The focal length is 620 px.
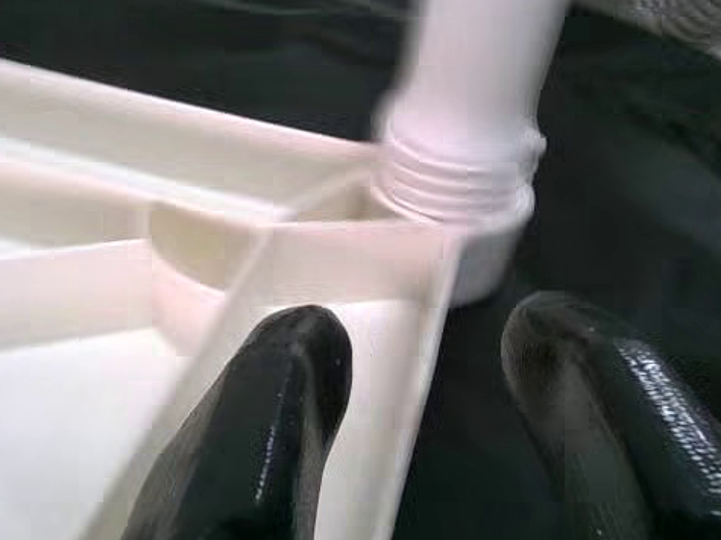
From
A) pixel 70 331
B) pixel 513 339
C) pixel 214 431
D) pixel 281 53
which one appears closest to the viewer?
pixel 214 431

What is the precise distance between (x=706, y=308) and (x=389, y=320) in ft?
0.381

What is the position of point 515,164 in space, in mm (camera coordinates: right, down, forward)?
(47, -32, 188)

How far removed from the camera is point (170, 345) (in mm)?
171

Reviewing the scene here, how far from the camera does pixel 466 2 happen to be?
165mm

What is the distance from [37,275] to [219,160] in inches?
3.09

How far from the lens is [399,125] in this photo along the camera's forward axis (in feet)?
0.627

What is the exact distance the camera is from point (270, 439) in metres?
0.066

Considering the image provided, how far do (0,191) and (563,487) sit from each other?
18.9 centimetres

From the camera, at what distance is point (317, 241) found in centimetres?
18.2

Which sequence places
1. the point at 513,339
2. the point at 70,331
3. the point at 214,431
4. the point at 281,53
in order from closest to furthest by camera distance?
the point at 214,431
the point at 513,339
the point at 70,331
the point at 281,53

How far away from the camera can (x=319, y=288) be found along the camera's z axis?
18.8 centimetres

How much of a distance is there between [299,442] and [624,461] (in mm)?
35

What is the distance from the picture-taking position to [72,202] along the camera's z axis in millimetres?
193

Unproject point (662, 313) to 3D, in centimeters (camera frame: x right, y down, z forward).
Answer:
(10.4, 1.5, 21.1)

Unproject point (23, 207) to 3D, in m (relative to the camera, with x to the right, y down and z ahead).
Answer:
(-0.105, -0.020, 0.196)

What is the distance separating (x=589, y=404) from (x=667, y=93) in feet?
1.133

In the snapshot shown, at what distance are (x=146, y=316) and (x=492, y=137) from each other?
0.112 m

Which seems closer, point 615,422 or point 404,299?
point 615,422

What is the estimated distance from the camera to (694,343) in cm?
20.1

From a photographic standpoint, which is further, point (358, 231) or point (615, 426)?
point (358, 231)

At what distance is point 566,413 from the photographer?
7.8 centimetres
